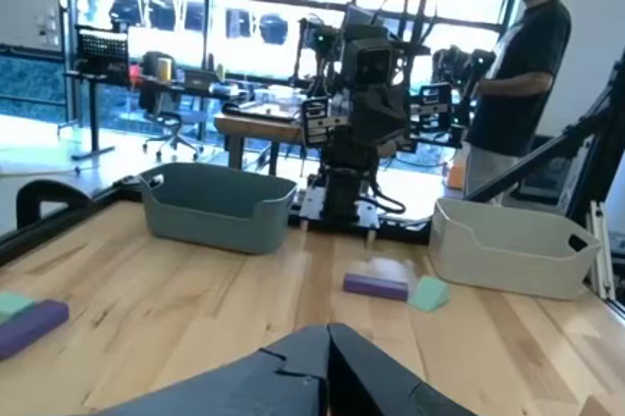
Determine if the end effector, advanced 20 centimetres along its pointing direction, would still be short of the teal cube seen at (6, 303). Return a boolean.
True
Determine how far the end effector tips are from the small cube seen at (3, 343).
About 33.7 centimetres
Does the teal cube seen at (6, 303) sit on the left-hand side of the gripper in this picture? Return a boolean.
True
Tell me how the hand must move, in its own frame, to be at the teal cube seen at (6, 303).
Left by 25.0 centimetres, then down by 11.4 centimetres, then forward by 27.0 centimetres
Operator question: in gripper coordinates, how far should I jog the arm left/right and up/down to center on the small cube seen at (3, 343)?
Left by 22.5 centimetres, then down by 12.4 centimetres
